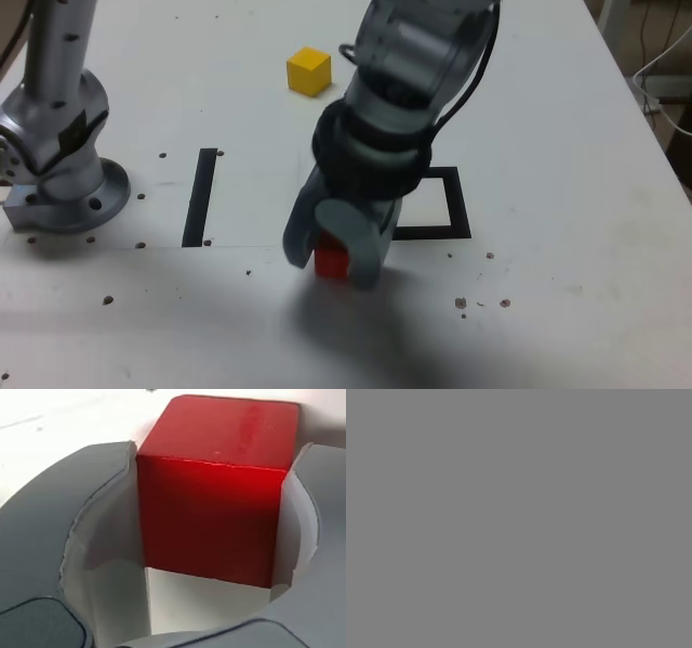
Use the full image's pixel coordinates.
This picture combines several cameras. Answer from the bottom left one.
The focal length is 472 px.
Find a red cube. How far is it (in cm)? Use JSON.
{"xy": [220, 490], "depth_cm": 11.6}
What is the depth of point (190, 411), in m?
0.141
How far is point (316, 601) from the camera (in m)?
0.065
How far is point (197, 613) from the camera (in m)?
0.212
